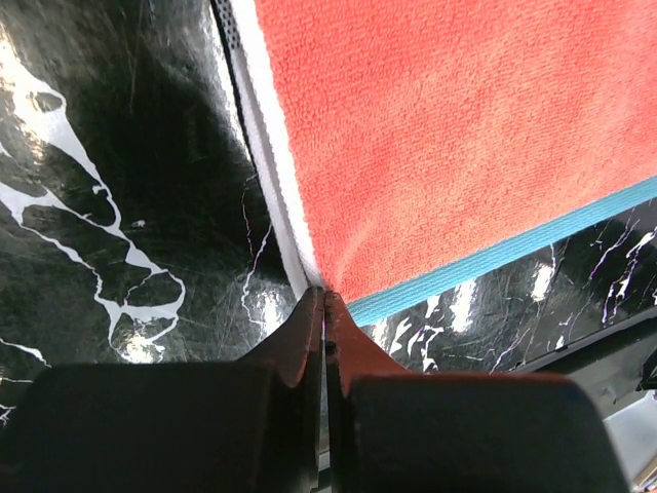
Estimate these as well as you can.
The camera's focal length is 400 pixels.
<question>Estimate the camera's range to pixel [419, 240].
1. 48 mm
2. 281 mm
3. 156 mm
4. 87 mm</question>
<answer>3.</answer>
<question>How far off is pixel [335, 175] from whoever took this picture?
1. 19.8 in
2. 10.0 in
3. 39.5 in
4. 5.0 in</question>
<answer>4.</answer>
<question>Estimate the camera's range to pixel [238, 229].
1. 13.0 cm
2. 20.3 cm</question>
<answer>1.</answer>
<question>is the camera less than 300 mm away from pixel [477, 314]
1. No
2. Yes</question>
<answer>2.</answer>
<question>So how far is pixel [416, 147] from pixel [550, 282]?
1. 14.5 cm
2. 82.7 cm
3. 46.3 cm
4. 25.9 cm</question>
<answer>1.</answer>
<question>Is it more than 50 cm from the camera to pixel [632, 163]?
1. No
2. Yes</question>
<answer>1.</answer>
